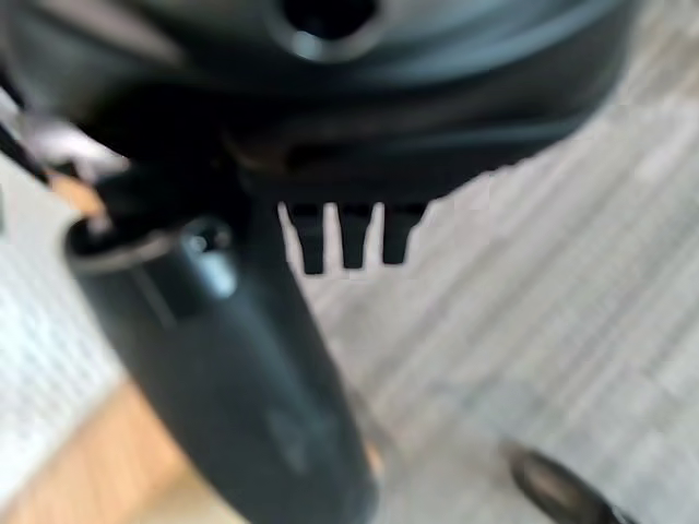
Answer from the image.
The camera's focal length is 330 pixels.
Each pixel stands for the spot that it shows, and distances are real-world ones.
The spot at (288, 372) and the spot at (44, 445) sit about 269 millimetres from each other.
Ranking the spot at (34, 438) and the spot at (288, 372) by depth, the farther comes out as the spot at (34, 438).
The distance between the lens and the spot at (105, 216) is 70 millimetres.
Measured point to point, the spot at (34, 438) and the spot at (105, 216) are 258 millimetres apart.
